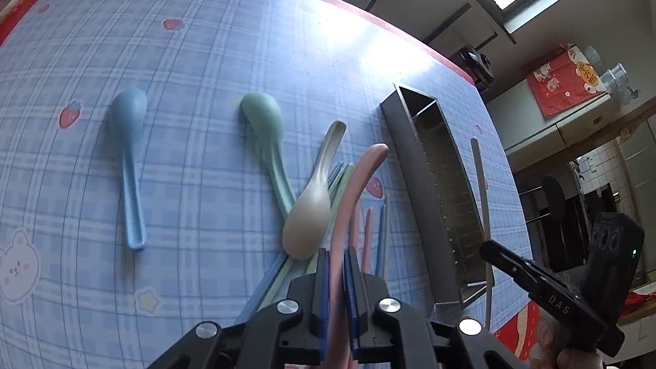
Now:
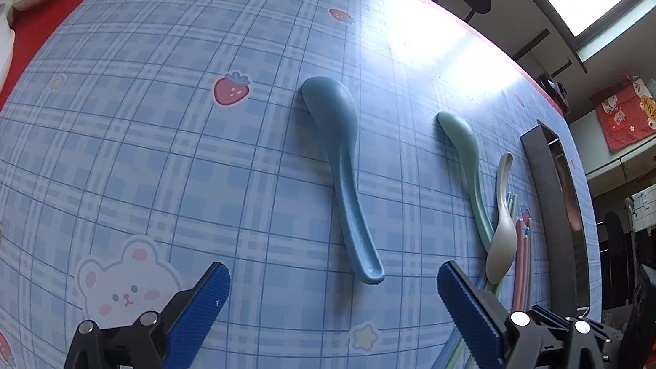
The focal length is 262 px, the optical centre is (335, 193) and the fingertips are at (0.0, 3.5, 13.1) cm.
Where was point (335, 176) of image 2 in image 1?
[121, 170]
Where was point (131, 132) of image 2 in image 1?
[16, 159]
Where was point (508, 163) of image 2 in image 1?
[337, 132]
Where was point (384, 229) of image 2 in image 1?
[160, 208]
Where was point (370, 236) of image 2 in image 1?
[140, 214]
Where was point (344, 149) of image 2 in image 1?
[126, 147]
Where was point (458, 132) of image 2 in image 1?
[256, 110]
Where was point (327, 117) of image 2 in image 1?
[117, 124]
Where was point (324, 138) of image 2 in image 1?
[114, 141]
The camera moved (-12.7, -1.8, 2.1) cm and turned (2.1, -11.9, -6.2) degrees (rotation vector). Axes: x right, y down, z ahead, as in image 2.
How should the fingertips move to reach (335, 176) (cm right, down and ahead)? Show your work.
In image 1: (121, 170)
Lens distortion: too large to triangulate
Estimated depth ≈ 16.0 cm
Right of the camera = (x - centre x) × depth / focal length = (335 - 335) × 16.0 / 262 = 0.0 cm
Down from the camera = (y - centre y) × depth / focal length = (176 - 193) × 16.0 / 262 = -1.0 cm
Offset = (right, down, depth) - fingertips = (0.0, -1.0, 16.0) - (0.0, 3.5, 13.1) = (0.0, -4.5, 2.9) cm
Is that point where the fingertips would close? no
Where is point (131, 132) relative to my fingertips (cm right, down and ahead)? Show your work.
In image 1: (16, 159)
Lens distortion: too large to triangulate
Estimated depth ≈ 12.2 cm
Right of the camera ≈ -12.6 cm
Down from the camera ≈ -3.8 cm
Offset = (right, down, depth) - fingertips = (-12.6, -3.8, 12.2) - (0.0, 3.5, 13.1) = (-12.6, -7.3, -0.9) cm
Is that point where the fingertips would close? no
